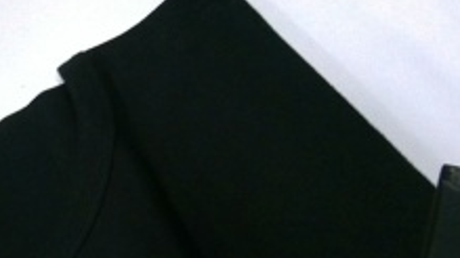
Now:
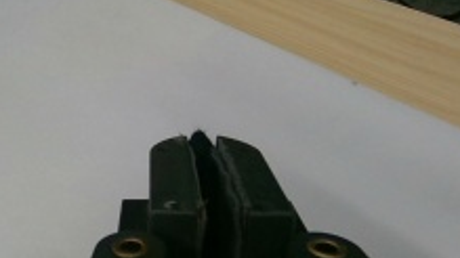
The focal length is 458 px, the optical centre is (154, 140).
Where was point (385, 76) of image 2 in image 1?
out of view
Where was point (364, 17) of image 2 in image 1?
out of view
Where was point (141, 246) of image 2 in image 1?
on the gripper
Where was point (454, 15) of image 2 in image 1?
out of view
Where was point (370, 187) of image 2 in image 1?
out of view
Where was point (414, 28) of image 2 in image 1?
out of view
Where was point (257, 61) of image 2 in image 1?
out of view
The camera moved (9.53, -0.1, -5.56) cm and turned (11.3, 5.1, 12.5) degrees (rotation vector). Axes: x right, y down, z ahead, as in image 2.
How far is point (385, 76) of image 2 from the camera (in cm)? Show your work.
In image 1: out of view, so can't triangulate
Depth by eye: about 29.5 cm
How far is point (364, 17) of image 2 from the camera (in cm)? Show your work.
In image 1: out of view, so can't triangulate
Depth by eye: about 32.9 cm
